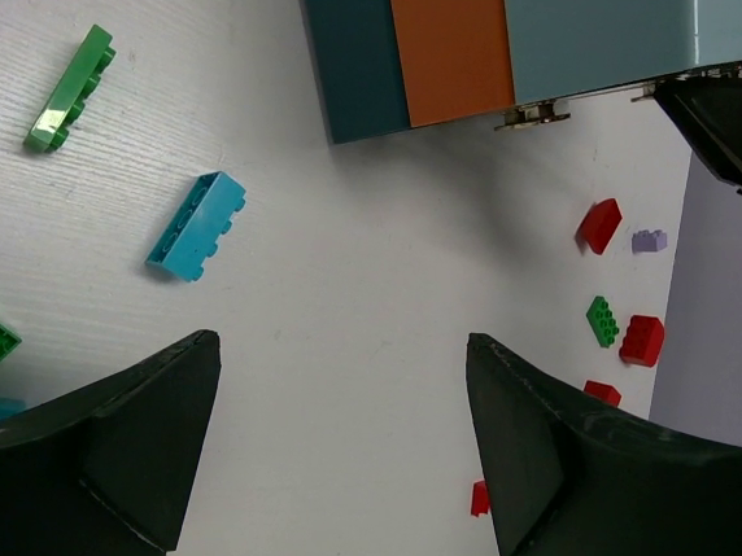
Q: Which way, left or right, would the flat green brick located at column 70, row 87 travel in the picture if someone kicked it straight at the cyan brick located at column 196, row 224?
A: right
Q: If a robot misplaced the cyan brick located at column 196, row 224 onto the flat green brick located at column 70, row 87's location, which direction in the image fixes it, left or right?
A: right
